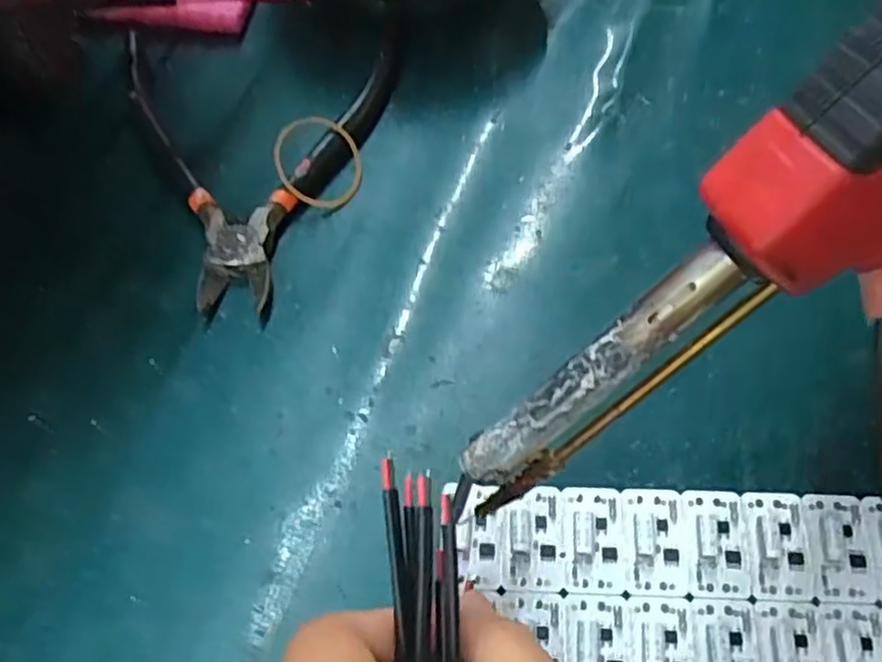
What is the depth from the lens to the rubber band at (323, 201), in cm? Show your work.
Edge pixels: (321, 116), (321, 211)
Real span across the view ≈ 3.8 cm
Span in pixels = 211 − 116 = 95 px
Focal length ≈ 710 px
Distance = focal length × real span / span in pixels = 710 × 3.8 / 95 = 28.4 cm
